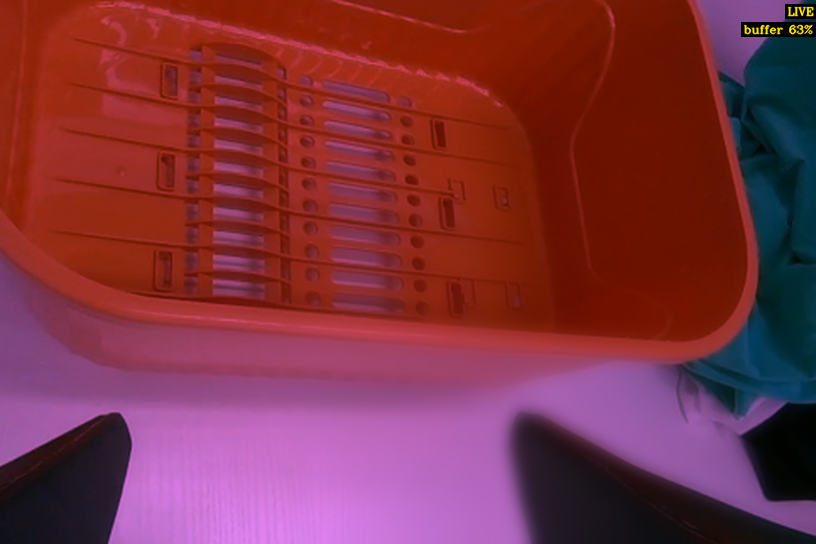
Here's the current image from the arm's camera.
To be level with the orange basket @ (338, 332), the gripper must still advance 0.08 m.
